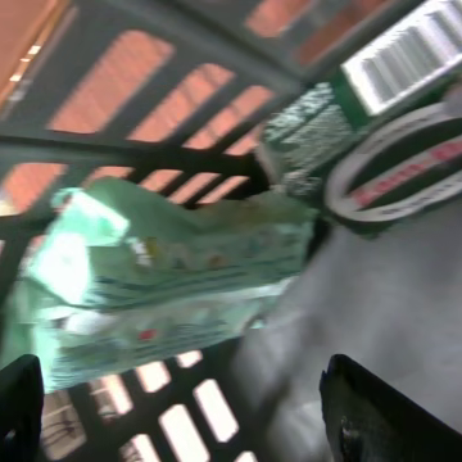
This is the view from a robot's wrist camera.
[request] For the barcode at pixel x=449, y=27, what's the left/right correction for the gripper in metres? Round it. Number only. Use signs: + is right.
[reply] 0.06
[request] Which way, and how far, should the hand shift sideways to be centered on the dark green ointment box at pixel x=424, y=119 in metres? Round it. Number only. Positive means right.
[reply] 0.06
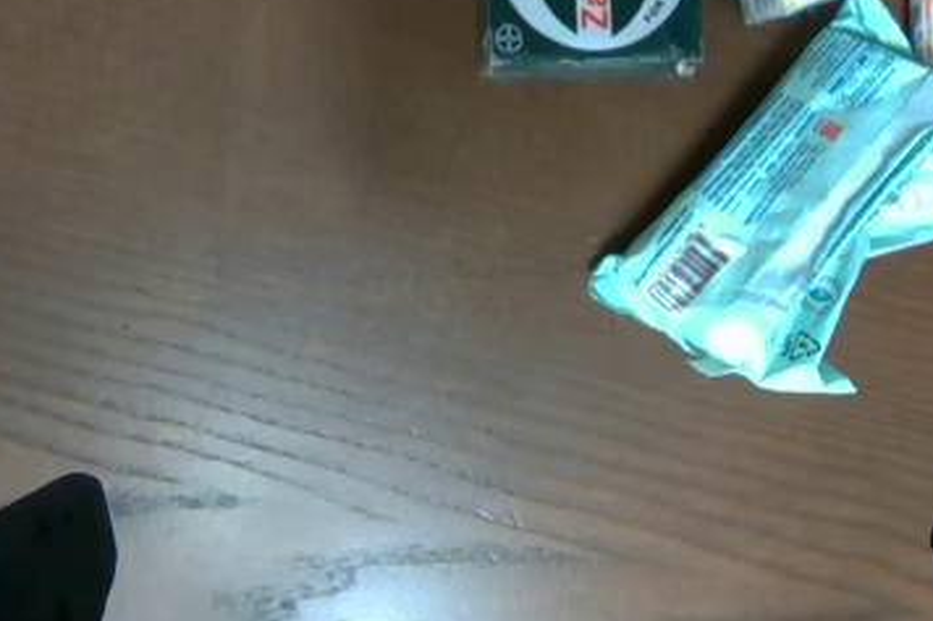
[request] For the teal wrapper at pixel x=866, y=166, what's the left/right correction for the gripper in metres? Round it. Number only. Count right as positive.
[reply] 0.10
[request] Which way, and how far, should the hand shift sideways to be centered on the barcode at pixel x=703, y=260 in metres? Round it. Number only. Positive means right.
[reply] 0.05
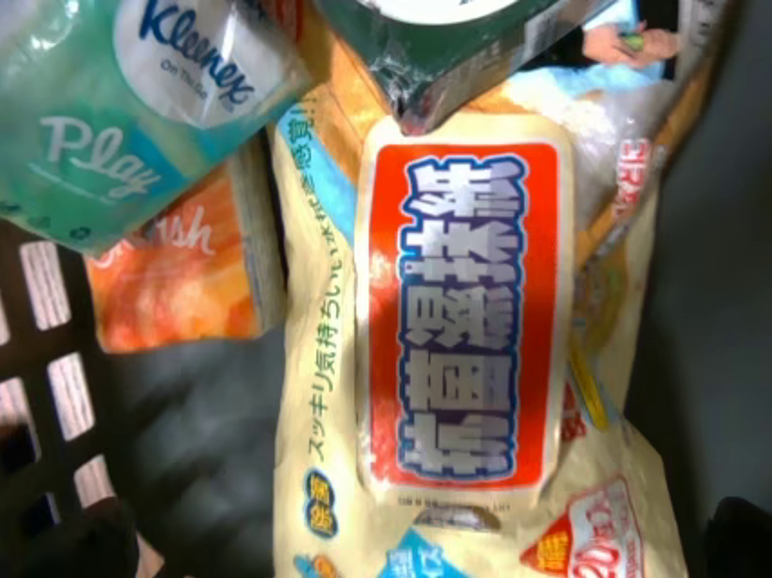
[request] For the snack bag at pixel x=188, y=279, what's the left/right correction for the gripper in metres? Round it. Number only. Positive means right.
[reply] -0.06
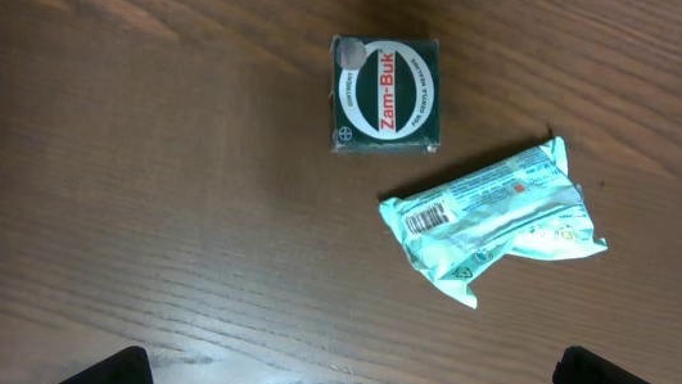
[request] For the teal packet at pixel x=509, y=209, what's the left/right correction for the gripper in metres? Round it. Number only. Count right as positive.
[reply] 0.09
